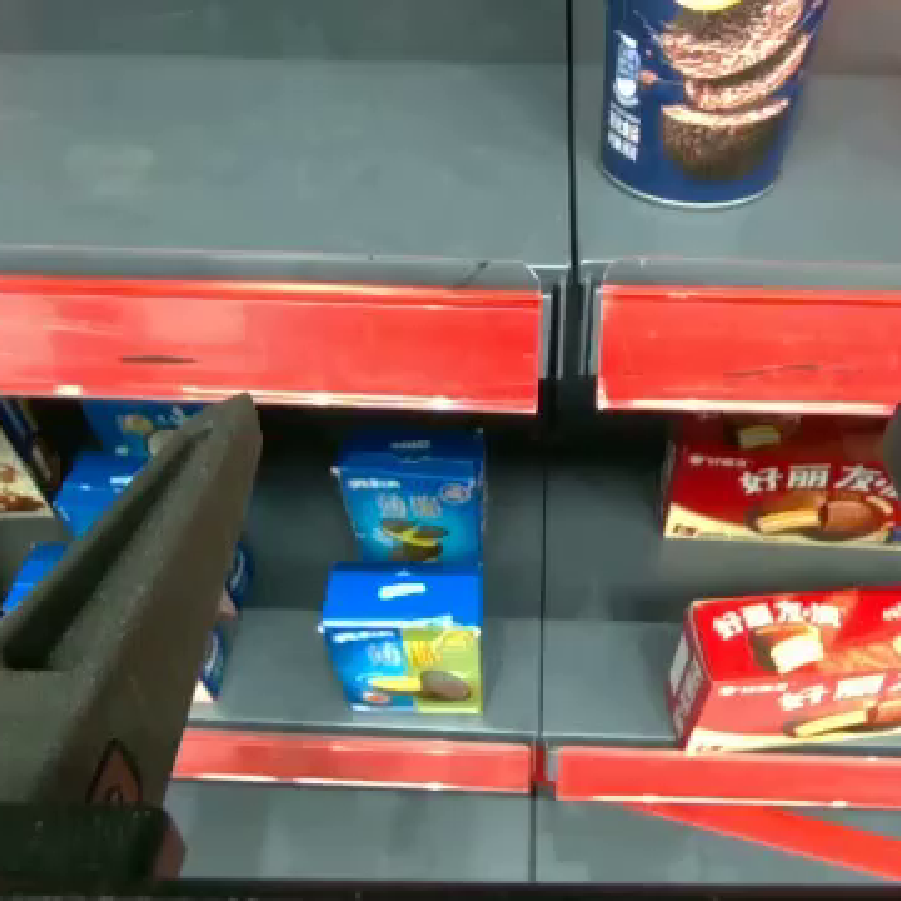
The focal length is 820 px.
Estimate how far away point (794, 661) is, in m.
0.484
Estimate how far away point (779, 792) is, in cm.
55.6
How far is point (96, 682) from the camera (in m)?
0.073
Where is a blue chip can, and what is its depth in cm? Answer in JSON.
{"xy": [709, 93], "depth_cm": 24.9}
